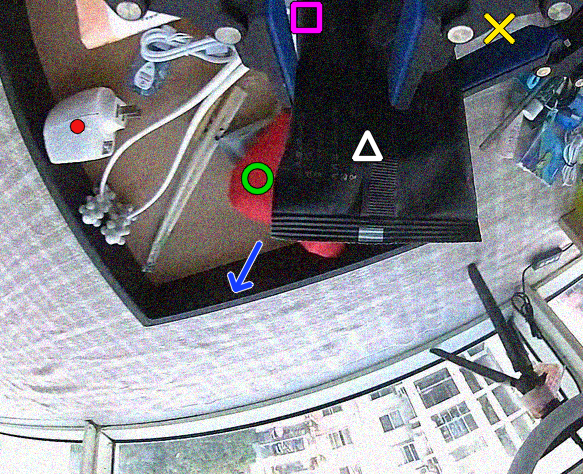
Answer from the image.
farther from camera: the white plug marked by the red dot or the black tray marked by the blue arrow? Farther: the black tray
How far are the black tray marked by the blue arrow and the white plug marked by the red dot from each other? ~20.0 cm
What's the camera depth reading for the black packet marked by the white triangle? Looks like 11.1 cm.
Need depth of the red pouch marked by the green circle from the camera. I'd estimate 25.3 cm.
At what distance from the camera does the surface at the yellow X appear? That's 22.7 cm.
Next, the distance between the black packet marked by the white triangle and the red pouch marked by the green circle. I'd say 15.2 cm.
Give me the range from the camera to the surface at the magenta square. Looks like 11.4 cm.
